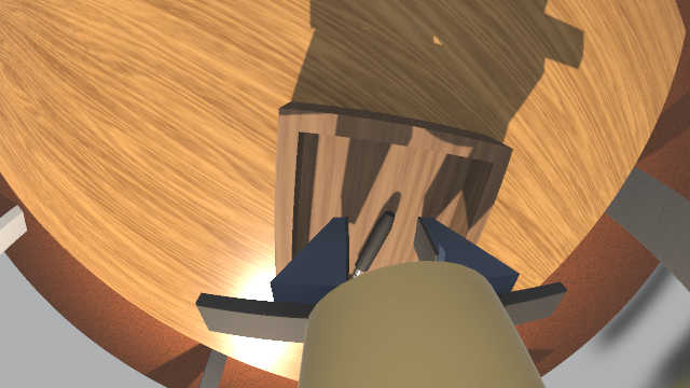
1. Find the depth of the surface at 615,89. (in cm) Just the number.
9.4
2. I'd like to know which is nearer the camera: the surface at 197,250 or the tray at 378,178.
tray at 378,178
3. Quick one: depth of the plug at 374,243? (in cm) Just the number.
12.5
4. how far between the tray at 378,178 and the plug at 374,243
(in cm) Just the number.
3.2
